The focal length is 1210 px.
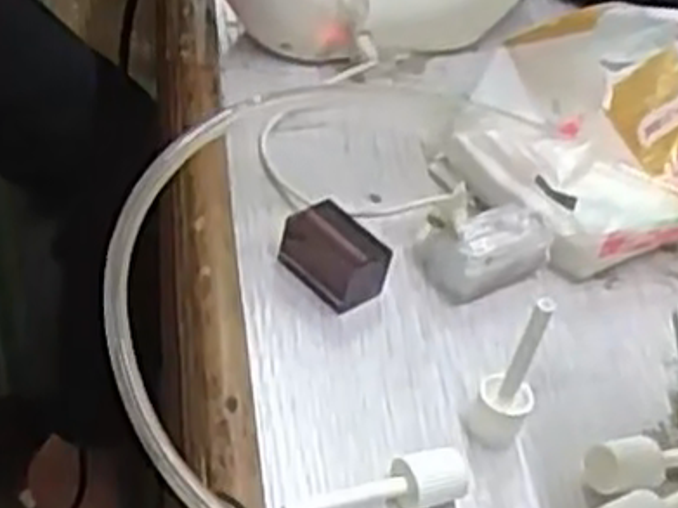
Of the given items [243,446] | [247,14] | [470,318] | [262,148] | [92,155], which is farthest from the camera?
[92,155]

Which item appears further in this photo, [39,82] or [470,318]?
[39,82]

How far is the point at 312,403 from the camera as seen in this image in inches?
17.31

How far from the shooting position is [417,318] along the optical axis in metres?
0.490

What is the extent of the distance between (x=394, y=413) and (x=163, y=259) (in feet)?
0.482

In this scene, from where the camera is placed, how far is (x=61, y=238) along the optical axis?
100.4cm

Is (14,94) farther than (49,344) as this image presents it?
No

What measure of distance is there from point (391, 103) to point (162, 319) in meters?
0.147

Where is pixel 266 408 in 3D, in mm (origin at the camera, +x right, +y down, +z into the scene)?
(-26, 56, 440)

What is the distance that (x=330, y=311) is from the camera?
48.0cm

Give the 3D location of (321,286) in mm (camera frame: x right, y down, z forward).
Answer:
(-7, 13, 481)

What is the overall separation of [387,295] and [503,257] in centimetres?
4.8

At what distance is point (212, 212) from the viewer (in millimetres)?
489

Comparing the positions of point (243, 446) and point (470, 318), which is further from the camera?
point (470, 318)

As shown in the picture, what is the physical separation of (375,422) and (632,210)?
151 millimetres

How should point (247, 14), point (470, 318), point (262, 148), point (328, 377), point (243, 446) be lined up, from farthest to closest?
point (247, 14), point (262, 148), point (470, 318), point (328, 377), point (243, 446)

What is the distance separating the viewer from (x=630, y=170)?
1.706ft

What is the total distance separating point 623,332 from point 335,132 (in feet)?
0.522

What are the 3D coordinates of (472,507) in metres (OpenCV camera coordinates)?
(0.045, 0.087, 0.418)

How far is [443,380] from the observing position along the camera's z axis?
467mm

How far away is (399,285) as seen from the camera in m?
0.505

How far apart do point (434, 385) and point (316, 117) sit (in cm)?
16.5

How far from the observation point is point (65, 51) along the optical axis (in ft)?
3.138
